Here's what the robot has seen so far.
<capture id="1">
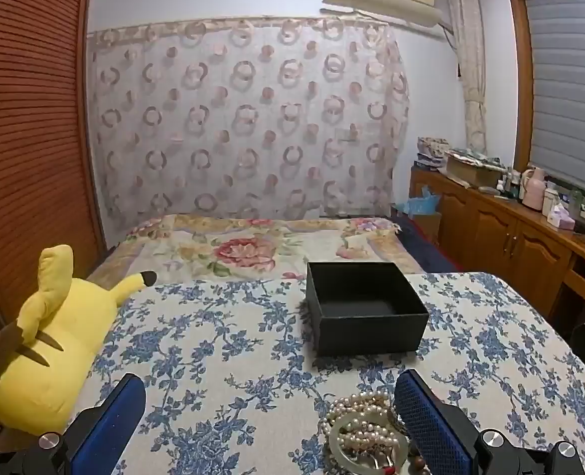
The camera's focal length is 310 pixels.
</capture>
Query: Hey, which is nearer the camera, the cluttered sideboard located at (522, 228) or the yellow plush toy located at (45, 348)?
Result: yellow plush toy
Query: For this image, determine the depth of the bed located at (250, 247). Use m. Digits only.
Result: 1.30
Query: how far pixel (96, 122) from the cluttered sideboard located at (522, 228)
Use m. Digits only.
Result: 2.73
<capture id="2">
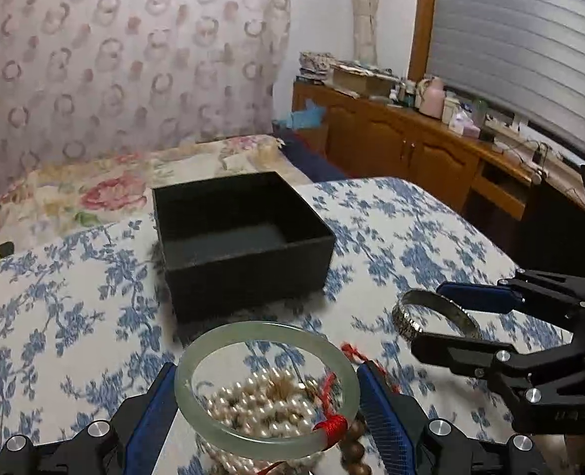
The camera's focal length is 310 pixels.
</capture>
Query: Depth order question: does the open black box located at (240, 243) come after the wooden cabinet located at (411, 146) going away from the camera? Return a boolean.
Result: False
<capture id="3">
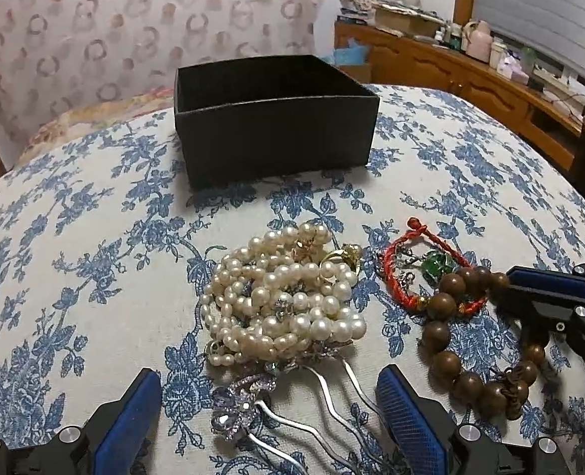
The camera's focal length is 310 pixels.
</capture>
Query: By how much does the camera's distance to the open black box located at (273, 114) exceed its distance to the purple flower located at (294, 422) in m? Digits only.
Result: 0.08
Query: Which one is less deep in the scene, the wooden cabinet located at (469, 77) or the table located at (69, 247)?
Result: table
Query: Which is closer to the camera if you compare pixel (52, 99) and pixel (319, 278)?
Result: pixel (319, 278)
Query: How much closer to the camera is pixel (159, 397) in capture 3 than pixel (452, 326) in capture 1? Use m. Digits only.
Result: 0.28
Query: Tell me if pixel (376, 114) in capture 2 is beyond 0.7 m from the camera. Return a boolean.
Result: True
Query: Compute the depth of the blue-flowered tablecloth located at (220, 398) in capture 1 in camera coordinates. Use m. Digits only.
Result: 0.27
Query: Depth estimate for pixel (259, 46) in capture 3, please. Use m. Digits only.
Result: 1.81
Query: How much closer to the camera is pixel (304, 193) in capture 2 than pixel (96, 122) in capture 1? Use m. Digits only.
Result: 1.40
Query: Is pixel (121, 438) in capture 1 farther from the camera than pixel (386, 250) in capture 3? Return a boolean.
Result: False
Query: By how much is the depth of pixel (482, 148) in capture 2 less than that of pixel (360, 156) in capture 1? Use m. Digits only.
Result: 1.06
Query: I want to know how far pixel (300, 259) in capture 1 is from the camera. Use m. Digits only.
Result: 1.22
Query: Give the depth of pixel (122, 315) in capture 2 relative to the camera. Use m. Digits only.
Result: 0.22
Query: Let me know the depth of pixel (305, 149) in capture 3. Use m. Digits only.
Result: 0.20
